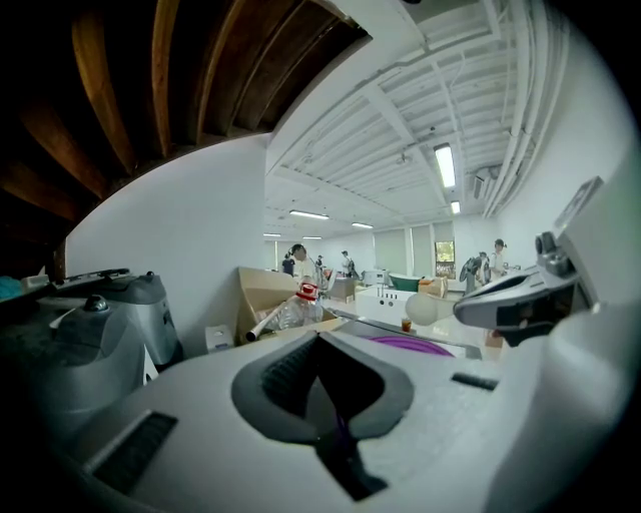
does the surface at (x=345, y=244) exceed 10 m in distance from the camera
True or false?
False

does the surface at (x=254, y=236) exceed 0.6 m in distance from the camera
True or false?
True

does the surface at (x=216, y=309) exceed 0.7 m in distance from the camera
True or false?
True

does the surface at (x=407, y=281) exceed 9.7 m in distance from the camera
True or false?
False

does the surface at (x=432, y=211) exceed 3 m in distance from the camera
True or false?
True

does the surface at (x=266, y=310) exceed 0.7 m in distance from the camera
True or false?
True

